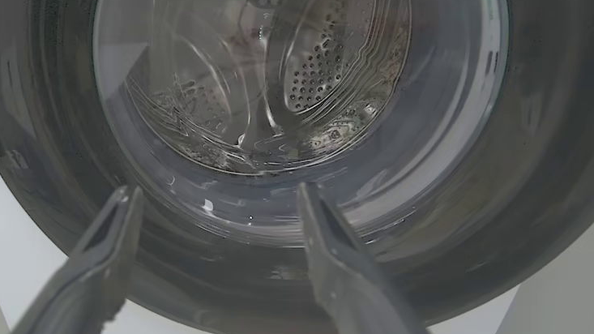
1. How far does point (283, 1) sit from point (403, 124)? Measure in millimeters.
~168 mm.
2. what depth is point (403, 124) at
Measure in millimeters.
~416 mm.
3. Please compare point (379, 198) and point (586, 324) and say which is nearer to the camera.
Point (379, 198).
